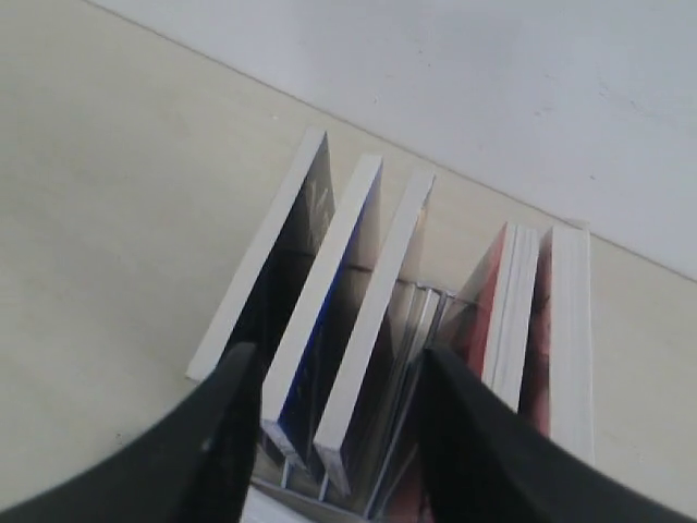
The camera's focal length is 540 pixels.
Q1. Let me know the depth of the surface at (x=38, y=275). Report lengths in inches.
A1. 18.5

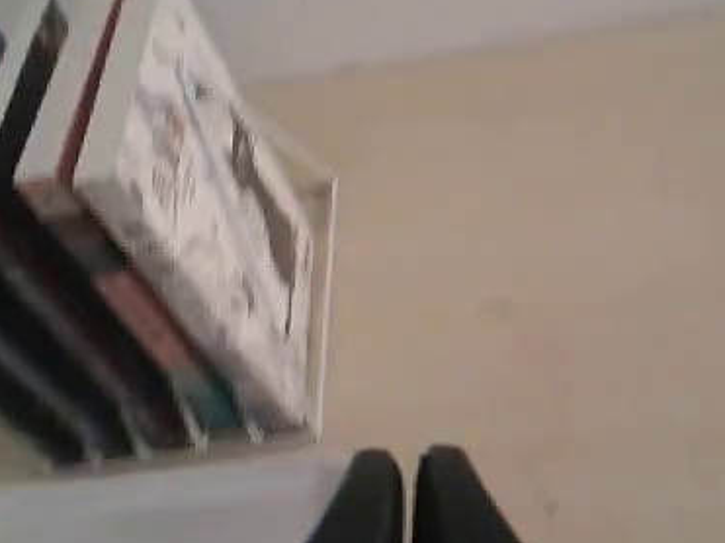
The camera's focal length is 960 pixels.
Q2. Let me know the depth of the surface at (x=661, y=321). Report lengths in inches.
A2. 19.1

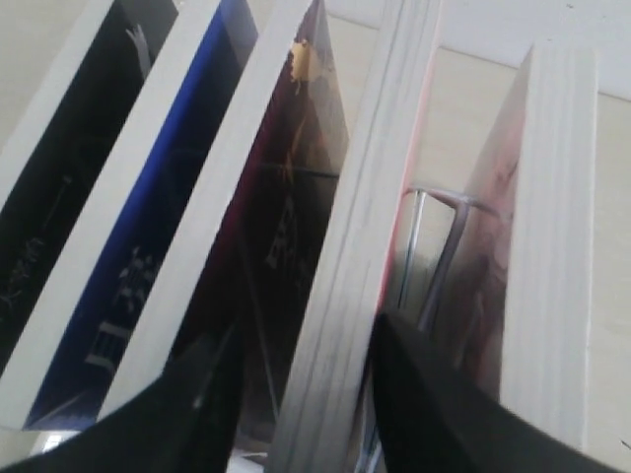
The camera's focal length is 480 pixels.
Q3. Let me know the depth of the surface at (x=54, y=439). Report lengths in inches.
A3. 11.8

